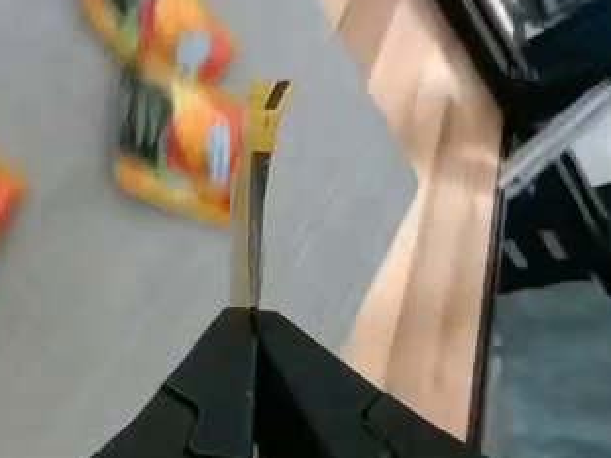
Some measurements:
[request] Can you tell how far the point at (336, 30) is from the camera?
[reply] 43.3 cm.
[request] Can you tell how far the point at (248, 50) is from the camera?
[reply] 34.4 cm.
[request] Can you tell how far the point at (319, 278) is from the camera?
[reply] 34.1 cm.
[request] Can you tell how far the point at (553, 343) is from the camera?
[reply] 243.9 cm.
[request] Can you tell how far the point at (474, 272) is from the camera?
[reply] 51.1 cm.
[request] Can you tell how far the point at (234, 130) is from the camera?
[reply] 31.1 cm.
